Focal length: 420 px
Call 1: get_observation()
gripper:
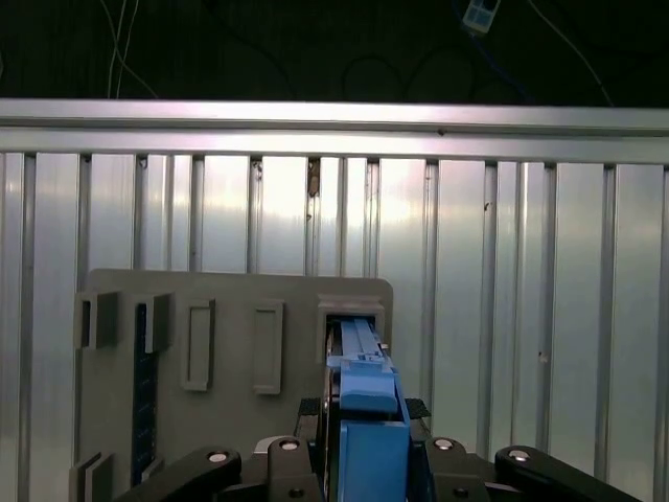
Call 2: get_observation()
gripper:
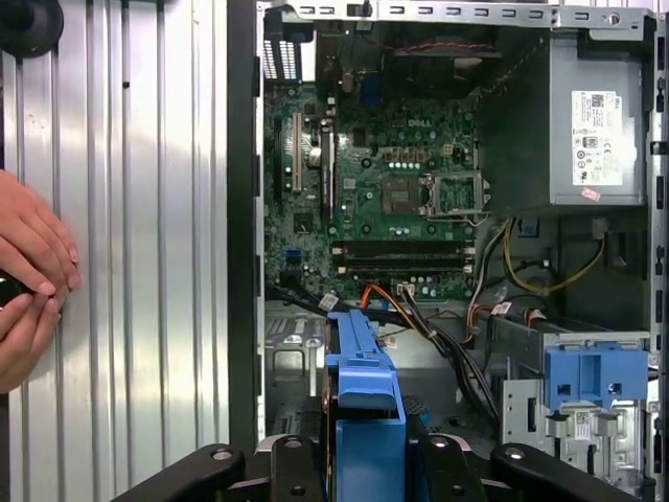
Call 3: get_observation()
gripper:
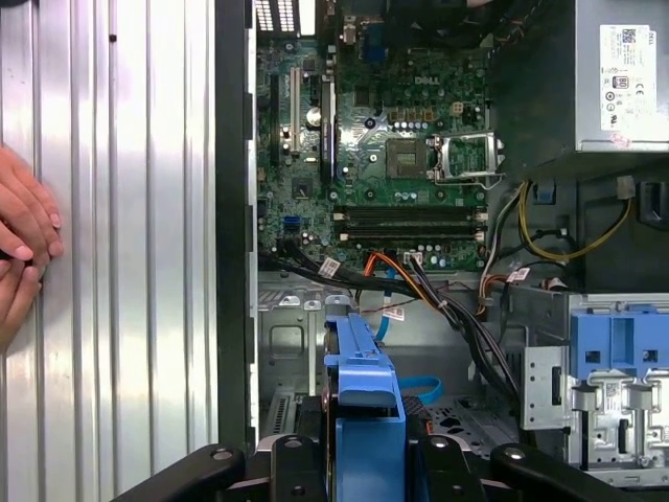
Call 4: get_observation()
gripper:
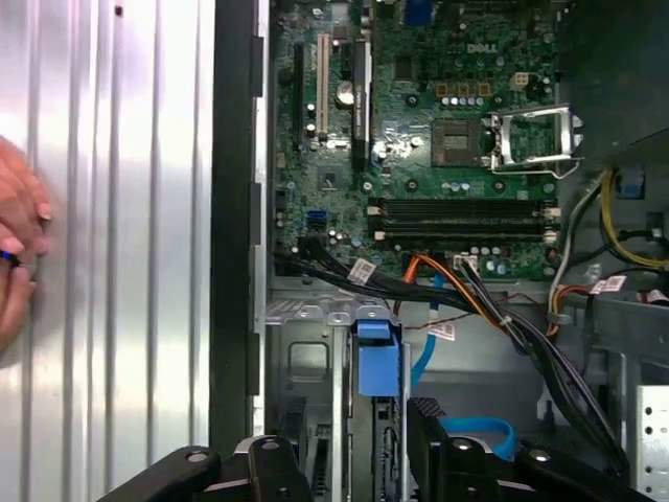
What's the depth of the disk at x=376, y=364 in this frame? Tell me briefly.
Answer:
Somewhere near 8.7 inches.
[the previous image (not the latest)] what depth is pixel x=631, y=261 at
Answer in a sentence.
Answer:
Its depth is about 14.7 inches.
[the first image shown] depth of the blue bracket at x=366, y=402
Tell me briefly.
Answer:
Somewhere near 5.2 inches.
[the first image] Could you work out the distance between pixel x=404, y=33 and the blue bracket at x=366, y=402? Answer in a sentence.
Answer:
That's roughly 46.5 inches.
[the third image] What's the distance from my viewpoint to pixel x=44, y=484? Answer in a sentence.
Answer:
The depth is 17.6 inches.
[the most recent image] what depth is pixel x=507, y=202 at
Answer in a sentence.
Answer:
I'd estimate 14.1 inches.
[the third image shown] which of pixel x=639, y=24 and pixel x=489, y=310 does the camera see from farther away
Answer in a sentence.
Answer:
Pixel x=489, y=310 is more distant.
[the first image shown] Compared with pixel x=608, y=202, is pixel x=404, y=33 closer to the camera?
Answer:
No
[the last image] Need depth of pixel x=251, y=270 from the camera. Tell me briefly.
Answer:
Maybe 8.3 inches.
